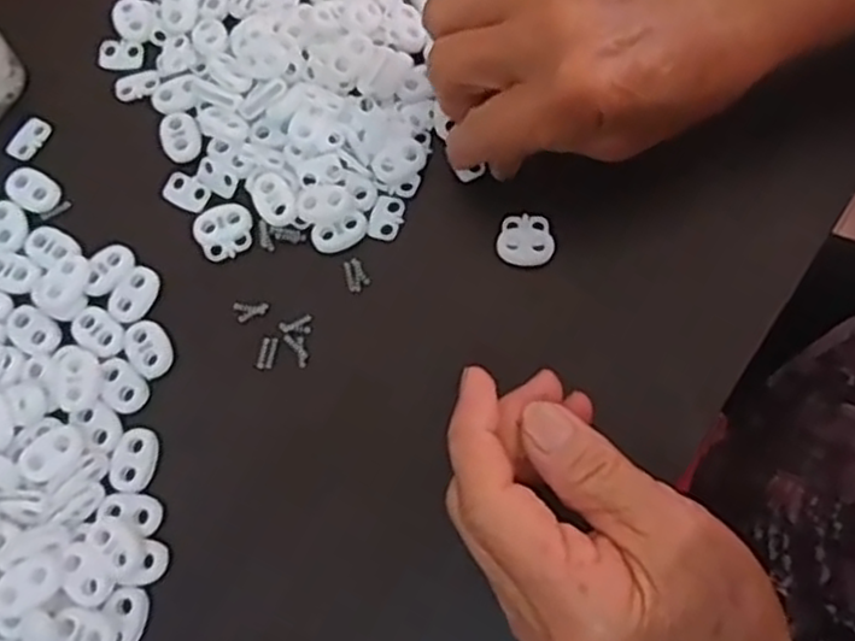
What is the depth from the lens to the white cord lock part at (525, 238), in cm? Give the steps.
Opposite edges: (495, 243), (556, 243)
Real size across the line of sight ~ 2.4 cm
Size in pixels = 556 - 495 = 61 px
Focal length ~ 840 px
Distance from the camera = focal length * real size / size in pixels = 840 * 2.4 / 61 = 33.0 cm
